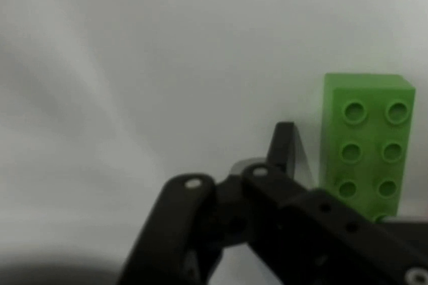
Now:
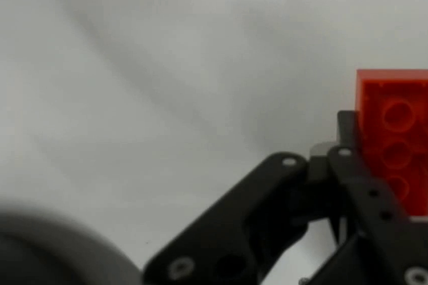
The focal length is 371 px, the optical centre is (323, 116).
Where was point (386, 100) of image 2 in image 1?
moved
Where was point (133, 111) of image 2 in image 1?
hidden
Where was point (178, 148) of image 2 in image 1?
hidden
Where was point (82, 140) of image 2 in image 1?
hidden
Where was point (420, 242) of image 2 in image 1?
on the gripper
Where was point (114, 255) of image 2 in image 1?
out of view
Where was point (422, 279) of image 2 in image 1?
on the gripper
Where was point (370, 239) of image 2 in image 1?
on the gripper
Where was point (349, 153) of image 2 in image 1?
on the gripper
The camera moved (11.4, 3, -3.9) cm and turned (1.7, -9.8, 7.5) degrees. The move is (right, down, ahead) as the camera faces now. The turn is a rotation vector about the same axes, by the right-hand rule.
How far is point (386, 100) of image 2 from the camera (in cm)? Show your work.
Match in image 1: it moved, so can't triangulate
Depth by eye ~ 14.7 cm
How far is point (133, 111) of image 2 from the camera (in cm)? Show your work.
Match in image 1: hidden, so can't triangulate
Depth by eye ~ 20.3 cm
